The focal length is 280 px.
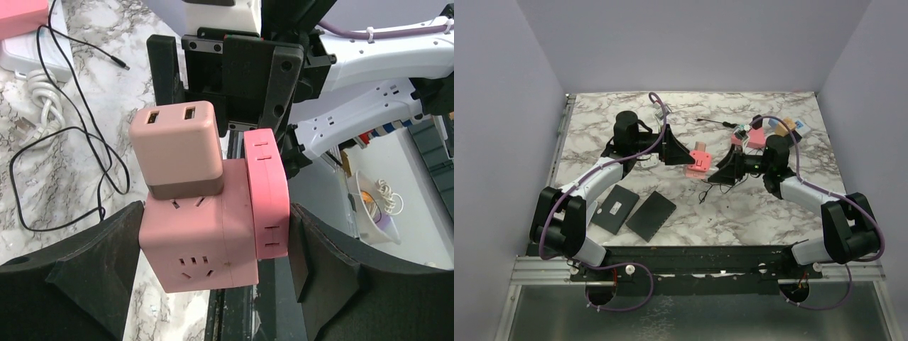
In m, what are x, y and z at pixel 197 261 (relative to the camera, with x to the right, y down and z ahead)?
(-0.017, 0.046, 0.148)

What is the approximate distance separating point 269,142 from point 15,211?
0.292m

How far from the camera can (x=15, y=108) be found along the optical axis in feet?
1.086

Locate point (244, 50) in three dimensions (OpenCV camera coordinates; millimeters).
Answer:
(11, -89, 199)

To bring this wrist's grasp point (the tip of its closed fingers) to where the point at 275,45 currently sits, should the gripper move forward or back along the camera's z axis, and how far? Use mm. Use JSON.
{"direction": "forward", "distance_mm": 47}

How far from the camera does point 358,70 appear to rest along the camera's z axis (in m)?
0.331

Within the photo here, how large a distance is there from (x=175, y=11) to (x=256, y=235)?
67.1cm

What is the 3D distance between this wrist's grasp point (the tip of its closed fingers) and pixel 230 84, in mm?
112

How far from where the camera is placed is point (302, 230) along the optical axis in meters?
0.116

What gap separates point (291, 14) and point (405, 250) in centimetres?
225.8

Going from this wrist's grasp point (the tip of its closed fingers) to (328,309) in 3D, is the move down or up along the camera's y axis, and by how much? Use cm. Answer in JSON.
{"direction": "down", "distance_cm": 2.4}

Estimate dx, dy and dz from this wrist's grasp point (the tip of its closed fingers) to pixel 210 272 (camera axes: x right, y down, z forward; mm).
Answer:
(-4, 38, 10)

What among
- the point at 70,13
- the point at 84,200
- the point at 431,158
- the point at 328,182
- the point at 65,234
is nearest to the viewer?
the point at 65,234

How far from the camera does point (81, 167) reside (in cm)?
35.8

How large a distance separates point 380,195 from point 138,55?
1.226m

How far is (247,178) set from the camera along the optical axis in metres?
0.145

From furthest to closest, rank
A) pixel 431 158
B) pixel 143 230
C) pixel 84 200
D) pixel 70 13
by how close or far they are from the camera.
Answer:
pixel 431 158 > pixel 70 13 > pixel 84 200 > pixel 143 230

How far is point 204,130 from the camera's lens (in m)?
0.115

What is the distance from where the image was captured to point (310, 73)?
0.315 meters

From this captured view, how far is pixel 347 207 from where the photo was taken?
3.196 feet

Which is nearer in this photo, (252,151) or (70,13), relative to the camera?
(252,151)

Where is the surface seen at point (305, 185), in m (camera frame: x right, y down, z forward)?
(0.221, 0.032, 0.807)

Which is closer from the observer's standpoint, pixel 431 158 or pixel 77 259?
pixel 77 259

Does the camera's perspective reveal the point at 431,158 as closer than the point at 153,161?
No

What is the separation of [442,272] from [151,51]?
0.668 ft

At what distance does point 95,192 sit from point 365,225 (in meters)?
0.968

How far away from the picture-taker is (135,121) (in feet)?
0.392
